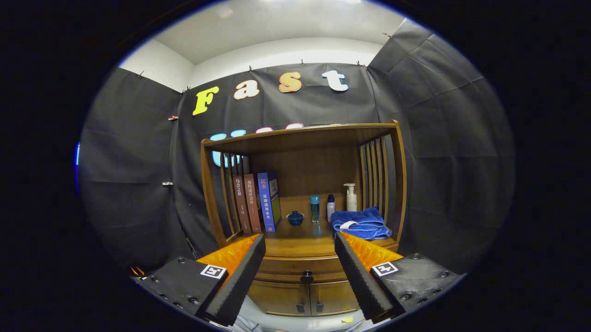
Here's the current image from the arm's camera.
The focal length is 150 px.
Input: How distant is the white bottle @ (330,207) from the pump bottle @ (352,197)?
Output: 10.0cm.
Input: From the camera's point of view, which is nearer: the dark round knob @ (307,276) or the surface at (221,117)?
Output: The dark round knob @ (307,276).
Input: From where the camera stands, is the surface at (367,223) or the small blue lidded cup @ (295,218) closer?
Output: The surface at (367,223).
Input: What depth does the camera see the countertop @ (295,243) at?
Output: 43.4cm.
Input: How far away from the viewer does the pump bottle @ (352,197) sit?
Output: 58.6cm.
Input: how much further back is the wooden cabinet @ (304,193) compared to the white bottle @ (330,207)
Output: 11.3cm.
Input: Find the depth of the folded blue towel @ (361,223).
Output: 40.8cm.
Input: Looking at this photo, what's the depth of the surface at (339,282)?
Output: 31.1cm.
